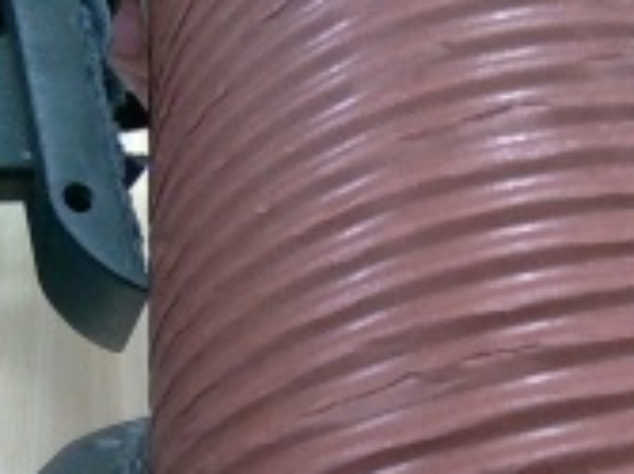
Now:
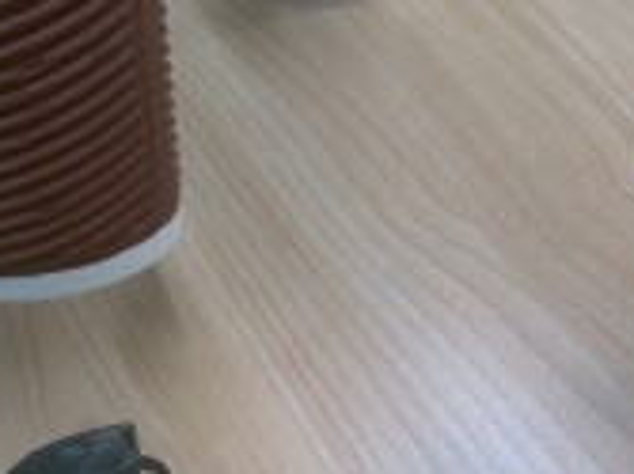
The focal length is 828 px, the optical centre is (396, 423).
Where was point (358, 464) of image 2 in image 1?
out of view
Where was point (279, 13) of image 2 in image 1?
hidden
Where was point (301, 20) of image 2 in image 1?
hidden
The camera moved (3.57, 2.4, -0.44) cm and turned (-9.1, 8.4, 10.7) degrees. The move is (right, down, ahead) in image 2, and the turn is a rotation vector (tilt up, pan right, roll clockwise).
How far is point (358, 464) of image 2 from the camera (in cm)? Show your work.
Same point in image 1: out of view, so can't triangulate
Depth by eye ≈ 21.6 cm
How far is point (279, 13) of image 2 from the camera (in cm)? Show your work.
Same point in image 1: hidden, so can't triangulate
Depth by eye ≈ 33.6 cm
